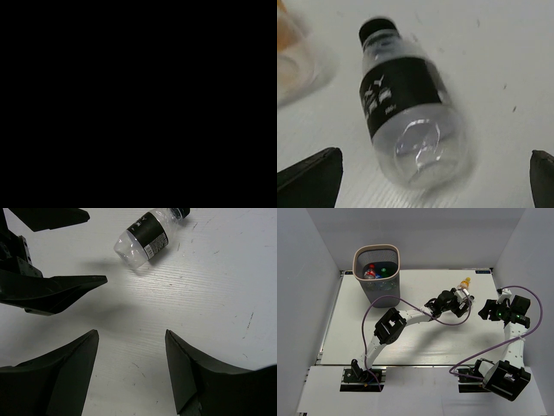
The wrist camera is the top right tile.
Input: In this picture, the black label located at (x=403, y=87) is left of the gripper or right?
Output: Left.
Input: Along the approach direction, how far is the black label located at (x=403, y=87) past the fingertips?
Output: 2.7 inches.
